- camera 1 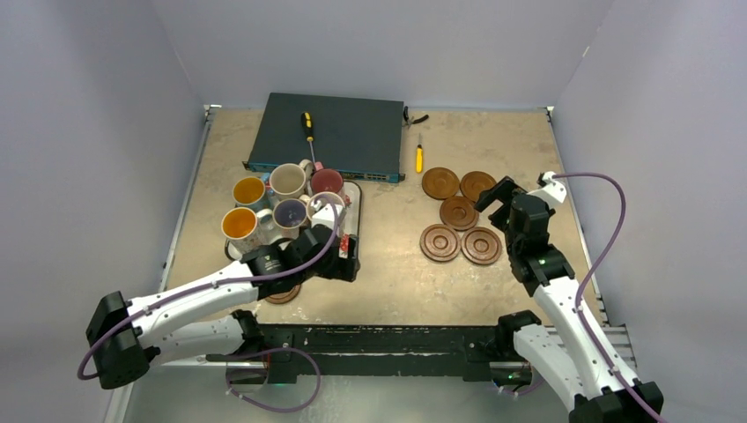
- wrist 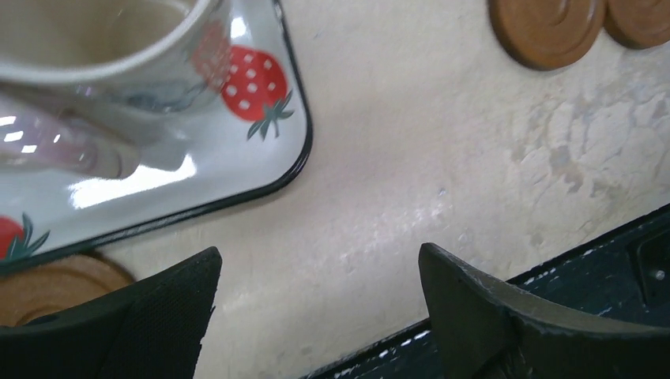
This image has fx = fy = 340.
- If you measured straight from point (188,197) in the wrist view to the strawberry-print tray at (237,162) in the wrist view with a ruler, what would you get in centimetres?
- 3.9 cm
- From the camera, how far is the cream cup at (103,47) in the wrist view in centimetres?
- 20.3 cm
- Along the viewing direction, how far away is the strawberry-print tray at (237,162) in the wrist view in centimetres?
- 22.9 cm
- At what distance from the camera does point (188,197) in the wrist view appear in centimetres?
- 21.9 cm
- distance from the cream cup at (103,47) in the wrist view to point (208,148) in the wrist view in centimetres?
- 8.4 cm
